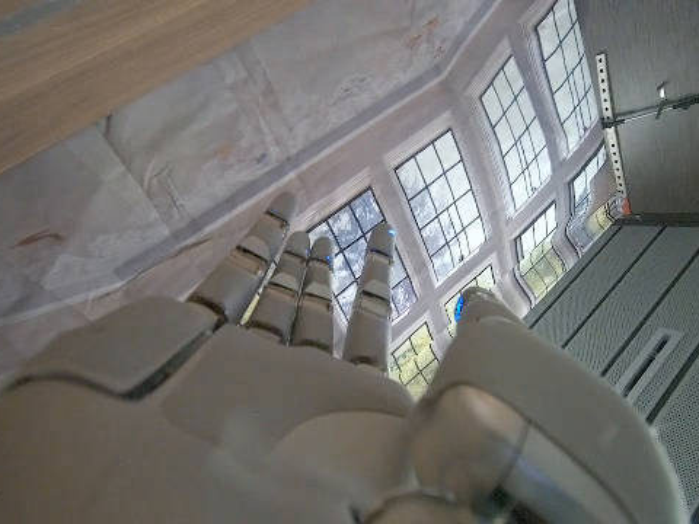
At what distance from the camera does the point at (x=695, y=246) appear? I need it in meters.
The depth is 1.680 metres.

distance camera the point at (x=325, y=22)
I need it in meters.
It's roughly 0.585 metres from the lens.

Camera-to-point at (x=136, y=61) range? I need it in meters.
I'd estimate 0.374 metres.

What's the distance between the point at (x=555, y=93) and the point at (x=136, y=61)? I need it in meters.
That's roughly 0.928 metres.

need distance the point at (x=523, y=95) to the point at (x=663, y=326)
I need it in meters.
Roughly 1.310 metres.

